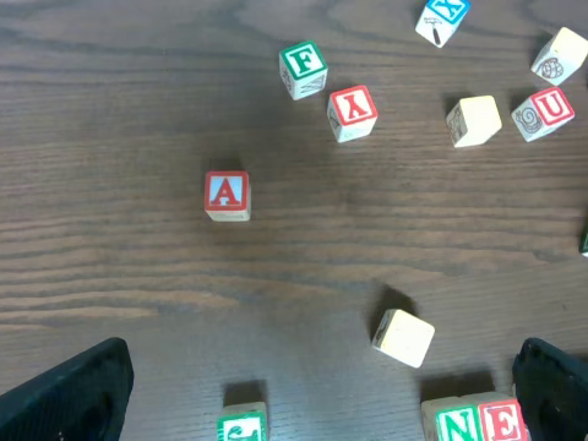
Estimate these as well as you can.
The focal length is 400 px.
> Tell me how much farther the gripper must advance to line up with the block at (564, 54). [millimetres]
About 299 millimetres along the axis.
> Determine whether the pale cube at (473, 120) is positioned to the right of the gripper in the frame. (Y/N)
Y
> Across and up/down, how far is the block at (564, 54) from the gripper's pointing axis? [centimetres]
Shift 21.1 centimetres right and 5.1 centimetres up.
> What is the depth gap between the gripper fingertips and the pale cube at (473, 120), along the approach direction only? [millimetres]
The pale cube at (473, 120): 249 millimetres.
